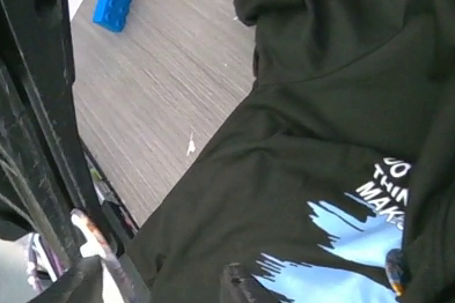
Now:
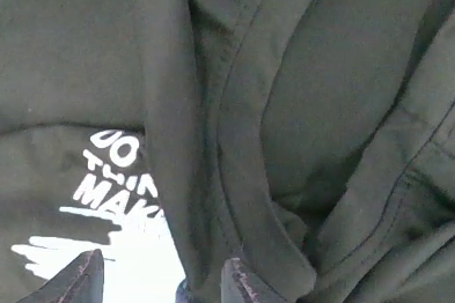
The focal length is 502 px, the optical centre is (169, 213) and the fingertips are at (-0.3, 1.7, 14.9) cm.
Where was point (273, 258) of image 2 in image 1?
out of view
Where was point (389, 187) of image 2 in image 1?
out of view
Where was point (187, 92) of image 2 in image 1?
[451, 148]
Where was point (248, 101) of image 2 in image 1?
out of view
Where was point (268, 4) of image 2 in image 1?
out of view
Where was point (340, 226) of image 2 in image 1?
out of view
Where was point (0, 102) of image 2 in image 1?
[340, 125]
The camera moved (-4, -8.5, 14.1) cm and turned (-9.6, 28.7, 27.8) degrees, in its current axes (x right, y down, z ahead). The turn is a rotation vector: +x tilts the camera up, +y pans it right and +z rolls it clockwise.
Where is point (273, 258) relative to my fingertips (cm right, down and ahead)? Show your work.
Same point in image 1: out of view, so can't triangulate
Depth by eye: about 15.5 cm
Right of the camera = (x - centre x) * depth / focal length = (273 - 169) * 15.5 / 502 = 3.2 cm
Down from the camera = (y - centre y) * depth / focal length = (258 - 213) * 15.5 / 502 = 1.4 cm
Offset = (right, down, depth) - fingertips = (3.2, 1.4, 15.5) - (-0.3, 1.7, 14.9) = (3.5, -0.3, 0.6) cm
If I closed now, would that point be between the fingertips? maybe
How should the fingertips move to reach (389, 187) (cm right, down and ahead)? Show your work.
Same point in image 1: out of view, so can't triangulate
Depth by eye: about 18.2 cm
Right of the camera = (x - centre x) * depth / focal length = (389 - 169) * 18.2 / 502 = 8.0 cm
Down from the camera = (y - centre y) * depth / focal length = (187 - 213) * 18.2 / 502 = -0.9 cm
Offset = (right, down, depth) - fingertips = (8.0, -0.9, 18.2) - (-0.3, 1.7, 14.9) = (8.3, -2.6, 3.3) cm
If I closed now, would that point be between the fingertips? no
